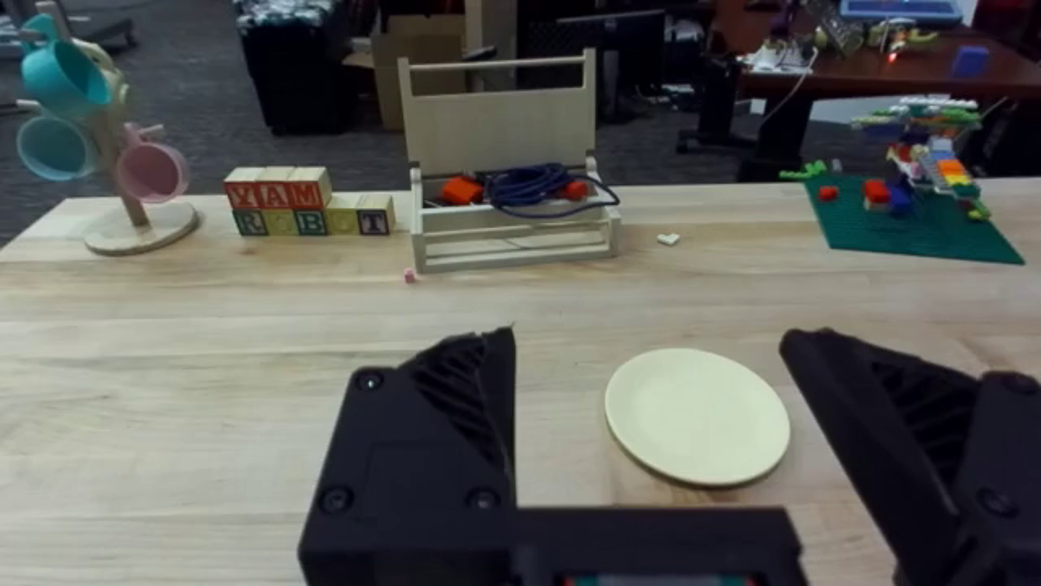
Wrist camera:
How wide must the gripper open to fit around the pale cream-yellow plate? In inches, please.

~4.5 inches

What's the distance to the pale cream-yellow plate from the camera position? In inches, please.

~15.0 inches

